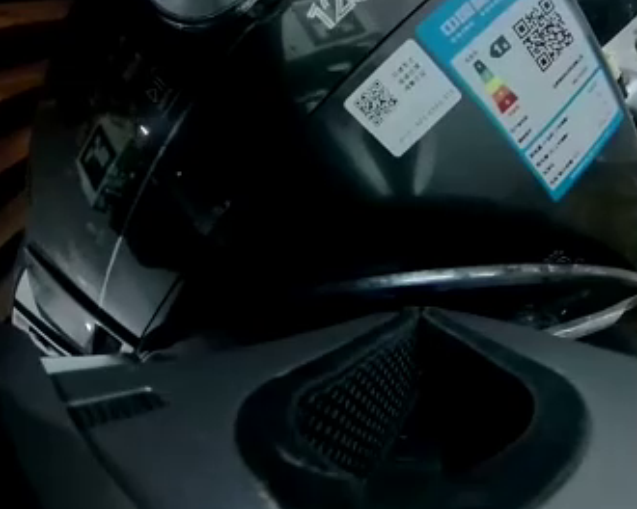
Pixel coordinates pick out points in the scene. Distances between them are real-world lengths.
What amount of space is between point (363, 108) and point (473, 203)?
0.067 metres

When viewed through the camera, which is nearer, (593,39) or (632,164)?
(593,39)

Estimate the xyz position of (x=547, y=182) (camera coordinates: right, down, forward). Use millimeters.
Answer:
(109, -30, 109)

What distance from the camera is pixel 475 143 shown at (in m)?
0.104

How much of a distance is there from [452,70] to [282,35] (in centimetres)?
6.9

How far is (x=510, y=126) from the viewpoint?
96 millimetres

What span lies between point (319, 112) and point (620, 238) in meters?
0.206

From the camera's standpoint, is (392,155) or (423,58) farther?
(392,155)

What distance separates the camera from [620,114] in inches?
3.28

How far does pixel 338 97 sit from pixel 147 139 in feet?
0.355

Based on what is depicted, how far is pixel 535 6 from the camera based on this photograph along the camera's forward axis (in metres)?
0.065

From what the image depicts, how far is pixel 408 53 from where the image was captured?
0.288 feet

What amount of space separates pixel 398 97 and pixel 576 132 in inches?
3.60

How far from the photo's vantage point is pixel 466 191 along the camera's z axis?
117 millimetres

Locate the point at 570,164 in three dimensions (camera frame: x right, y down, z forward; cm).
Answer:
(12.1, -3.8, 10.2)

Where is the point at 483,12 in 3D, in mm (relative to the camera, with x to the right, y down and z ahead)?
(58, -91, 72)

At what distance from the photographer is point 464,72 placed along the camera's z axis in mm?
87

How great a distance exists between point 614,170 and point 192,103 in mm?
219

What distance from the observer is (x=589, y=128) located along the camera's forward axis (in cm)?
9.0

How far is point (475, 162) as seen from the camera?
0.109m
